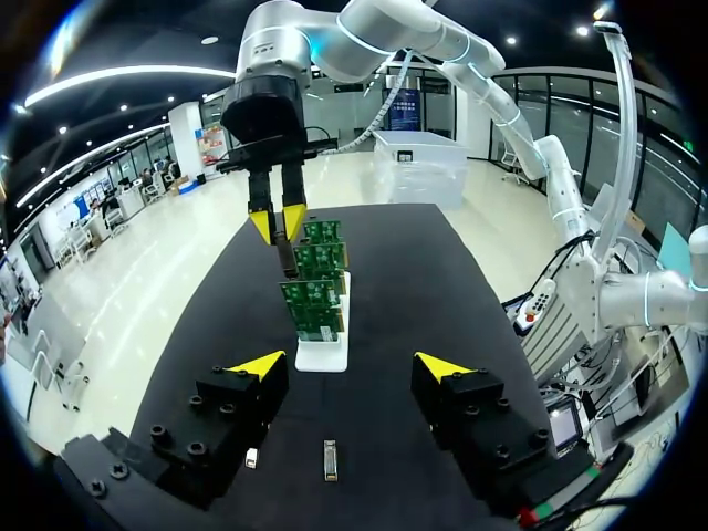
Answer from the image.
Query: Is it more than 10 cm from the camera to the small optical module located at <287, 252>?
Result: Yes.
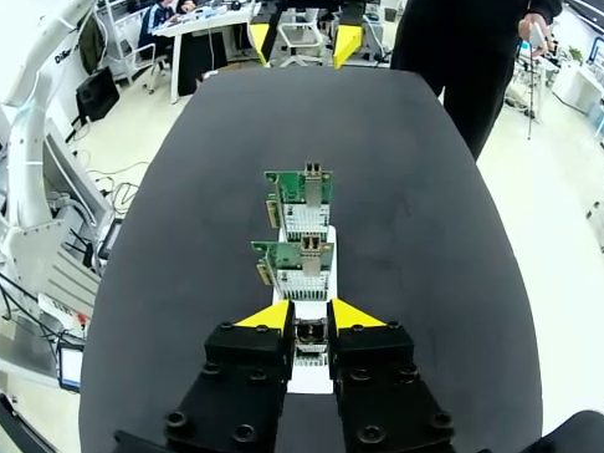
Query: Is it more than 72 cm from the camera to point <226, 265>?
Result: No.
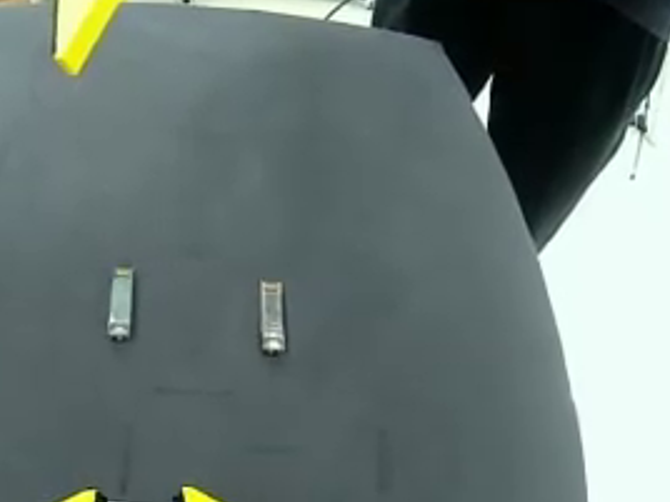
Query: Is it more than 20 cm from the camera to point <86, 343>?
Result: Yes.
